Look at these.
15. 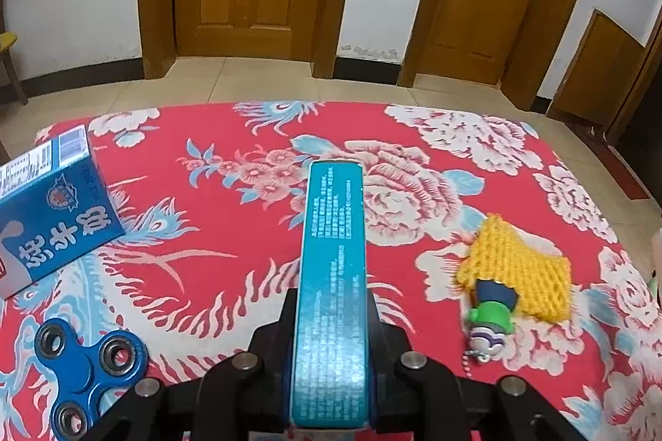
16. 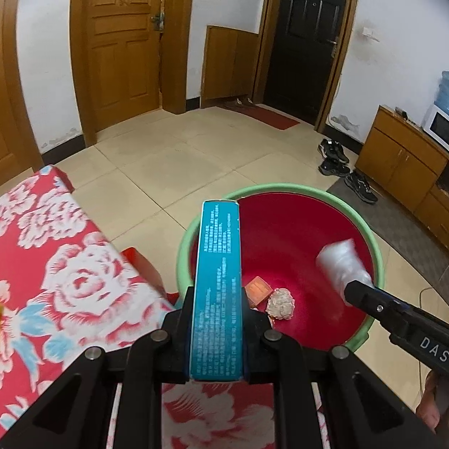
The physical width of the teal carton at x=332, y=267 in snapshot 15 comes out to 1.9 centimetres.
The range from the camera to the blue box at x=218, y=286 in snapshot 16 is 8.8 centimetres.
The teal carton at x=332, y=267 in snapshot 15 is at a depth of 9.2 centimetres.
